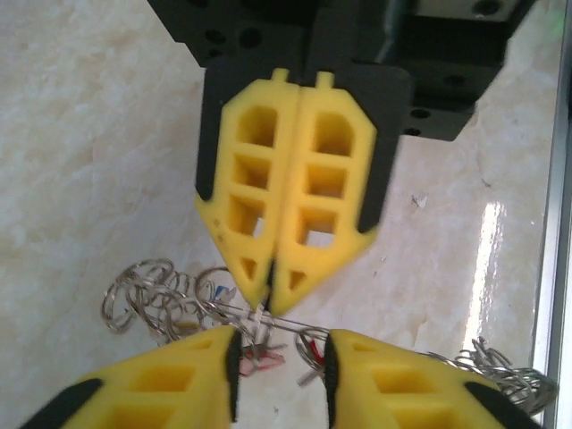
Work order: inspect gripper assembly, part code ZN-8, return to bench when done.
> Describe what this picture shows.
Yellow and black robot grippers are positioned over a pale, marbled surface with tangled, curly thin metal strands and small red and blue bits on it.
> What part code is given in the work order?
ZN-8
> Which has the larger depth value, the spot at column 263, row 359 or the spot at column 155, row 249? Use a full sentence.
For the spot at column 263, row 359 versus the spot at column 155, row 249, the deeper object is the spot at column 155, row 249.
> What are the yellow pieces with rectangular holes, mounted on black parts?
Robot gripper fingers
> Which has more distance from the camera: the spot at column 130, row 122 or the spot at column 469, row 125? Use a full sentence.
Out of the spot at column 469, row 125 and the spot at column 130, row 122, the one further from the camera is the spot at column 130, row 122.
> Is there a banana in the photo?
No, there isn't.
